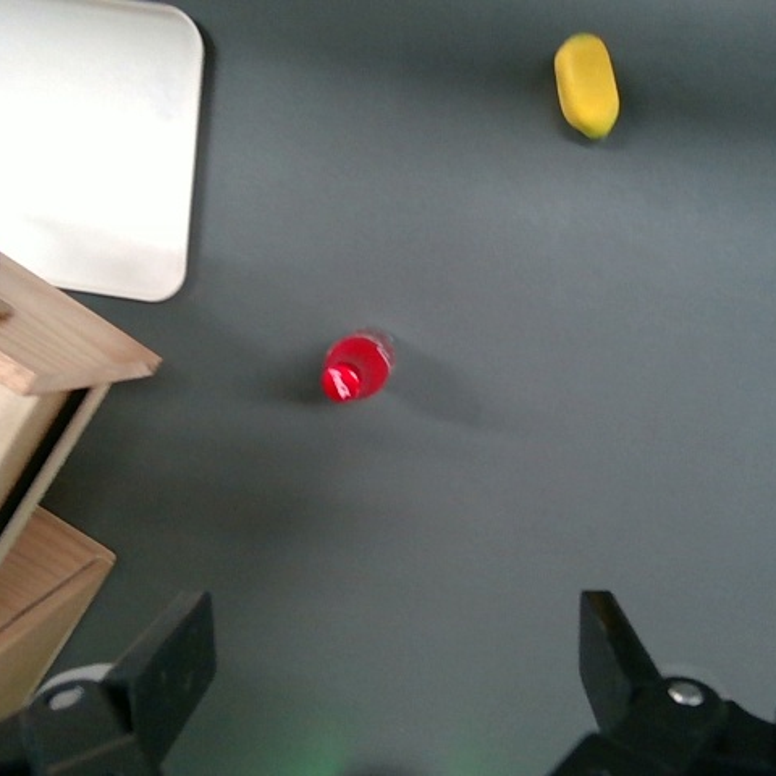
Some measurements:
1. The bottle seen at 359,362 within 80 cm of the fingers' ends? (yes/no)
Yes.
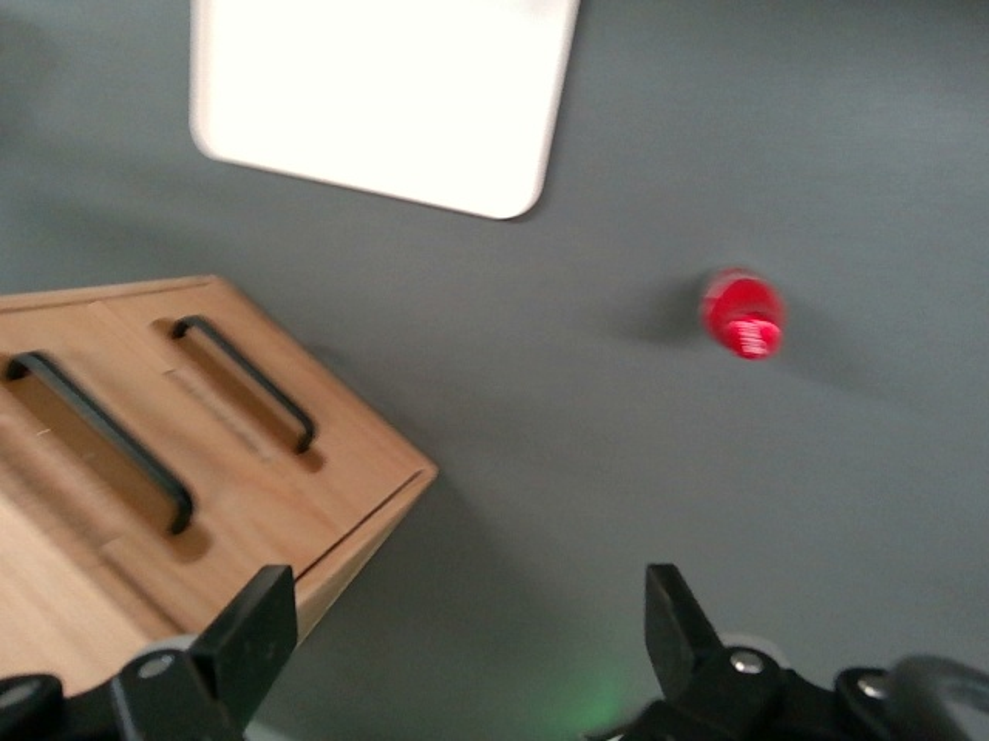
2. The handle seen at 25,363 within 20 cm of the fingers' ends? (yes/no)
No.
